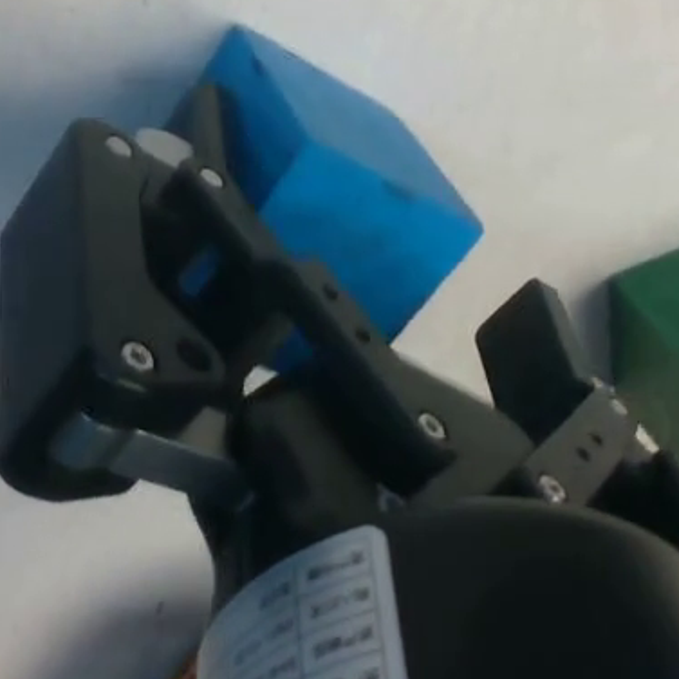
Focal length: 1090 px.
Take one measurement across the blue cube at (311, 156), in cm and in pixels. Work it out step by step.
Physical size ~ 6.8 cm
Edge pixels: (208, 64), (445, 276)
Size in the image = sqrt((445 - 208)**2 + (276 - 64)**2) = 318 px
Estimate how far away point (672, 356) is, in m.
0.297
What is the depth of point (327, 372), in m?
0.153
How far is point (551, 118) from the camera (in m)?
0.275
